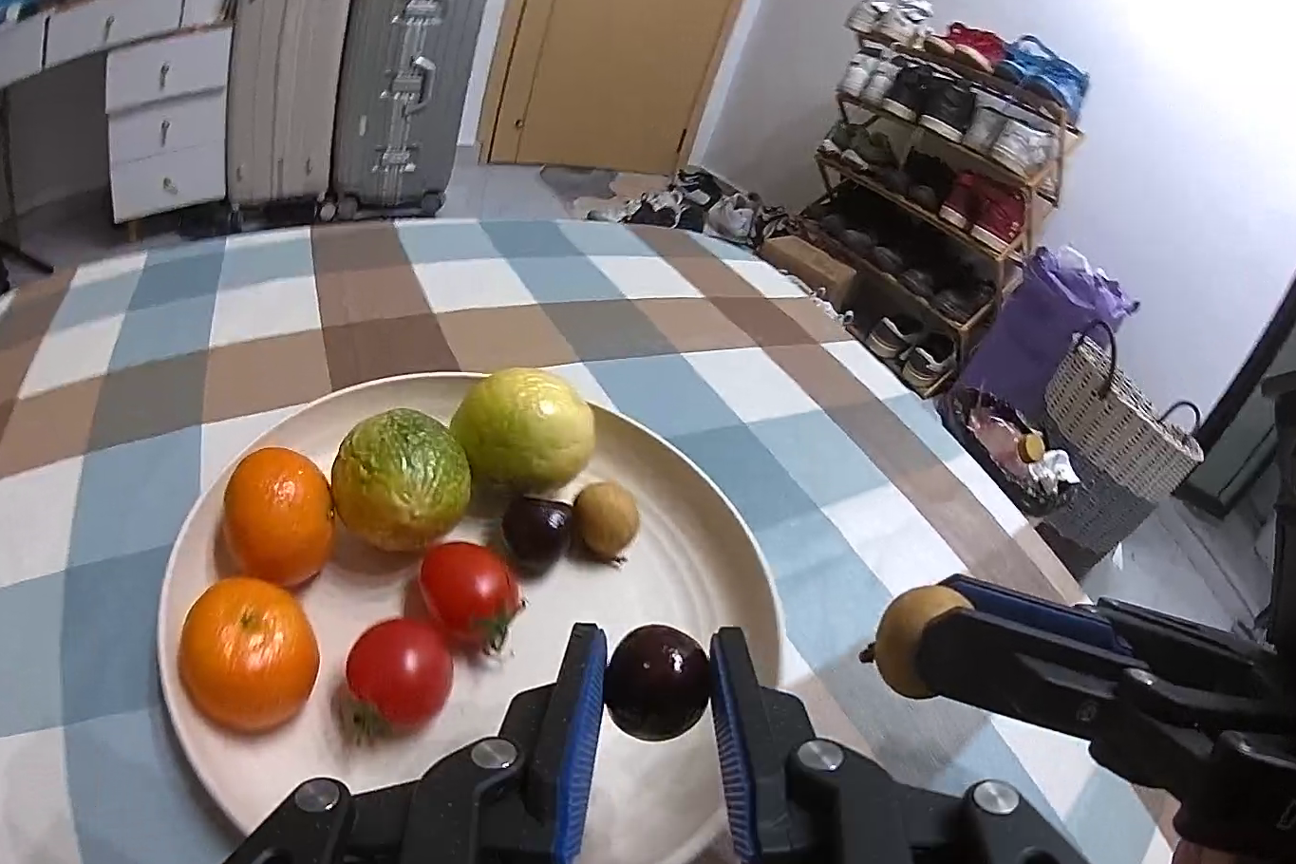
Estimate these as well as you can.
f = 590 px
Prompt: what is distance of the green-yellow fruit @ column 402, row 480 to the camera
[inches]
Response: The green-yellow fruit @ column 402, row 480 sits about 6.3 in away.

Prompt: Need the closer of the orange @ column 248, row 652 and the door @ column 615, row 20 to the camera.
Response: The orange sits closer.

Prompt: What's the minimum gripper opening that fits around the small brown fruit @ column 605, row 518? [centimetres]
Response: My estimate is 2.4 cm.

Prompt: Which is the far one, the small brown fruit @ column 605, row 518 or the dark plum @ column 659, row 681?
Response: The small brown fruit is more distant.

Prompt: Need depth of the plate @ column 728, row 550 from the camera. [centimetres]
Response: Approximately 21.2 cm.

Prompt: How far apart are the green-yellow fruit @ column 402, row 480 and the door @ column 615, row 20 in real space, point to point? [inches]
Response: Close to 90.0 in.

